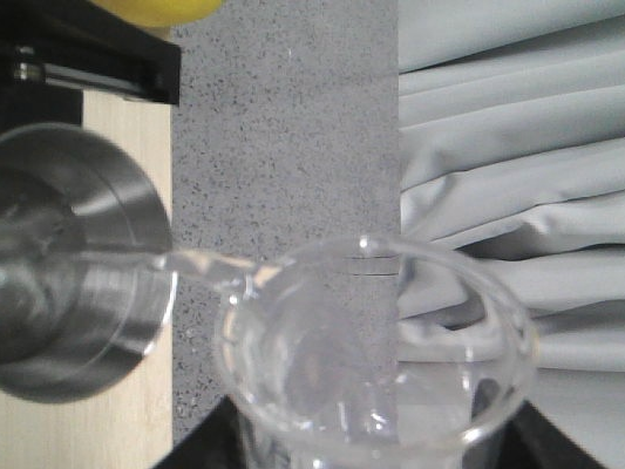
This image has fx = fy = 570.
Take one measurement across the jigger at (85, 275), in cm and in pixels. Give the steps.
Physical size ~ 4.5 cm
Endpoints: (85, 130), (85, 395)
Size in the image = 395 - 130 = 265 px
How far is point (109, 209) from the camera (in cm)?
10.8
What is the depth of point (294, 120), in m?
0.40
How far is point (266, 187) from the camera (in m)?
0.37
